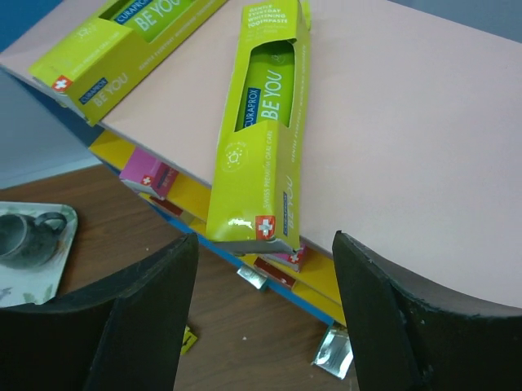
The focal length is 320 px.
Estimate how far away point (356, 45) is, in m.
0.228
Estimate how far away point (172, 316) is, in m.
0.112
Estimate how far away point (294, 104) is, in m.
0.182
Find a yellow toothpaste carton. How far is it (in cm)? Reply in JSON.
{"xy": [253, 219], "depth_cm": 14.1}
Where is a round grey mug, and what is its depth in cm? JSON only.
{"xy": [28, 239], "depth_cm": 54.0}
